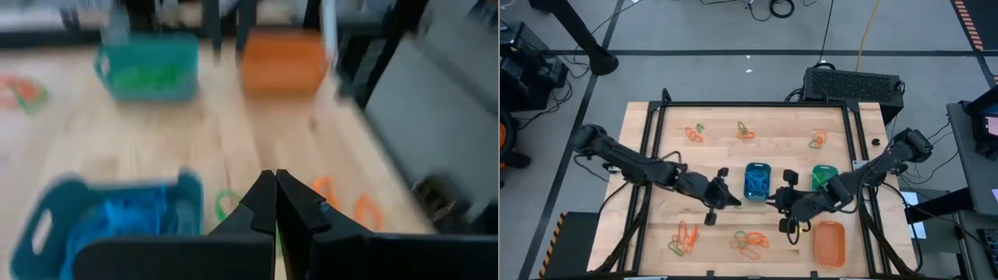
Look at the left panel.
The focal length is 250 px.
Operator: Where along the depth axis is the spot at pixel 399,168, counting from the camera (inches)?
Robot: 14.1 in.
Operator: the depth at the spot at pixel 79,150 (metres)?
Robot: 0.348 m.
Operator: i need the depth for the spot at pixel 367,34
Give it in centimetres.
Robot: 58.9 cm.
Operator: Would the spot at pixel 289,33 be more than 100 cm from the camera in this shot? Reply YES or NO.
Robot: NO.
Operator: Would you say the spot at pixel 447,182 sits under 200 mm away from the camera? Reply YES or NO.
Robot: NO.
